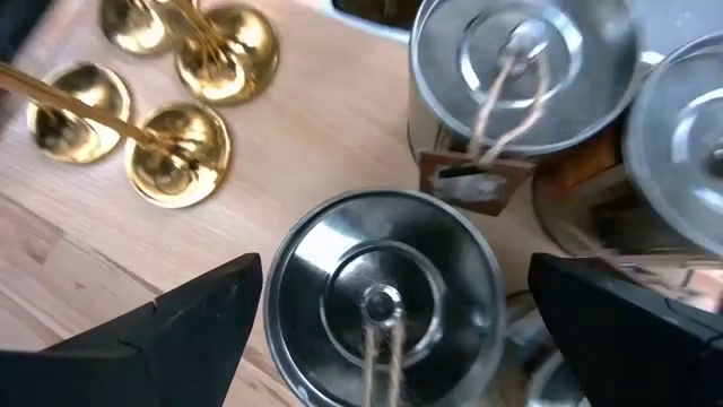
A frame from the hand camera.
**The twine tag at <476, 187> or the silver tin at <463, 28> — which is the hand nearer to? Answer in a sentence.**
In the comparison of the twine tag at <476, 187> and the silver tin at <463, 28>, the gripper's nearest is the twine tag.

